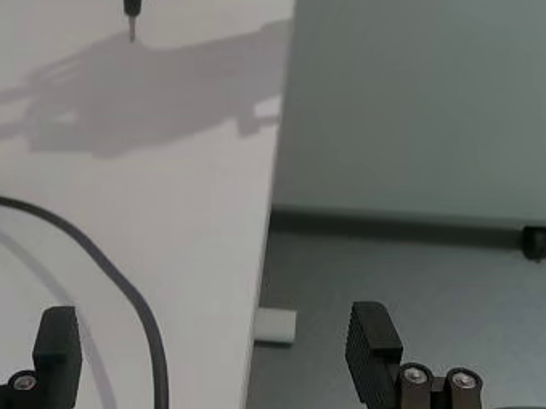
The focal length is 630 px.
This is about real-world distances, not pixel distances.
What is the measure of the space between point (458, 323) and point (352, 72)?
1.691 feet

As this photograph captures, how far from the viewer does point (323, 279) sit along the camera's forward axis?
1.226m

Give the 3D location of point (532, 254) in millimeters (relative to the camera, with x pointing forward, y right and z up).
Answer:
(1257, 486, -98)

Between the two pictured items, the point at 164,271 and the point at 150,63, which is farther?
the point at 150,63

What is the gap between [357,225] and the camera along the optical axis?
1.304 metres

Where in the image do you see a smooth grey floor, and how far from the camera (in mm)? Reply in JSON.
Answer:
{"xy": [435, 294], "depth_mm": 1214}

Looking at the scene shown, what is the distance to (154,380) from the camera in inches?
10.12

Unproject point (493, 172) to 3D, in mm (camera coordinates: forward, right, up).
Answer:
(1108, 362, 50)

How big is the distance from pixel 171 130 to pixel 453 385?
0.787ft

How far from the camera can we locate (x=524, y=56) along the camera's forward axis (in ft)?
2.993

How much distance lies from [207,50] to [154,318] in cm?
18.5

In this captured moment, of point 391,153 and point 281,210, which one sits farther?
point 281,210

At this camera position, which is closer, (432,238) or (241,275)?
(241,275)

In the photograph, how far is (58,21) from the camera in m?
0.418

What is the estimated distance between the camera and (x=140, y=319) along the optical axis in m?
0.283

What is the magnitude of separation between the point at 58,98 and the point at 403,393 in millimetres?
293

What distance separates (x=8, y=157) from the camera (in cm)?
34.3

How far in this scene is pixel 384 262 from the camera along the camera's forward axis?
1254 millimetres
